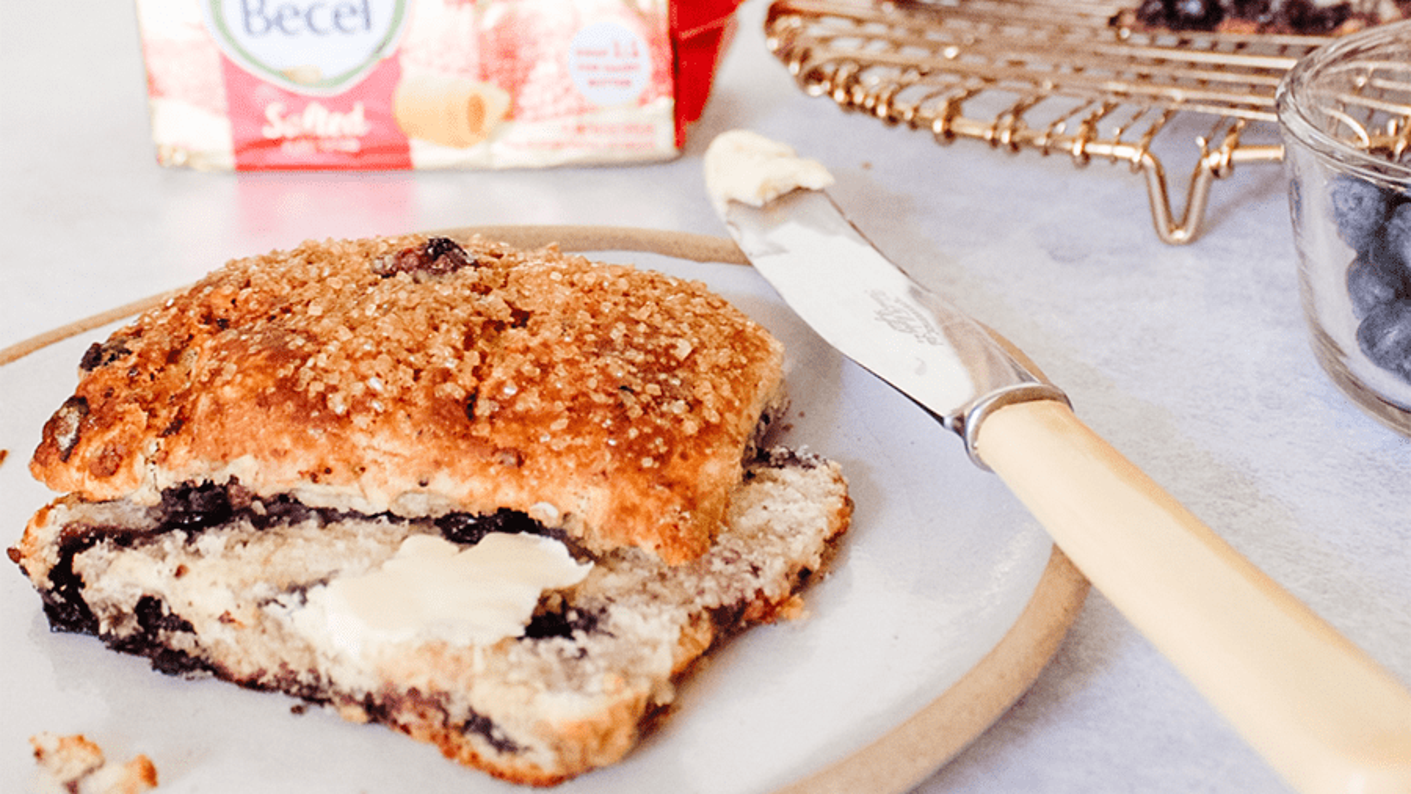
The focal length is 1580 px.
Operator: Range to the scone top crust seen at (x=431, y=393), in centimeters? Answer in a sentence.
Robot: The scone top crust seen at (x=431, y=393) appears at a camera distance of 19 centimeters.
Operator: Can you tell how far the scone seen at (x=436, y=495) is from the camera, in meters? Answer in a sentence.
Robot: The scone seen at (x=436, y=495) appears at a camera distance of 0.18 meters.
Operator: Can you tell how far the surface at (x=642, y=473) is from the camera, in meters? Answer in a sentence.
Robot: The z-distance from the camera to the surface at (x=642, y=473) is 0.18 meters.
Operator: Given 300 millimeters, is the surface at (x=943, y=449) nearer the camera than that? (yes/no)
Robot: yes
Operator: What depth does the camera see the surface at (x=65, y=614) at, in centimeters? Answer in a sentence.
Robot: From where the picture was taken, the surface at (x=65, y=614) is about 18 centimeters away.
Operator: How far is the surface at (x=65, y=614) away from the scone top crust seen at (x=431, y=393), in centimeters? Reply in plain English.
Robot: Straight-line distance, the surface at (x=65, y=614) to the scone top crust seen at (x=431, y=393): 5 centimeters.
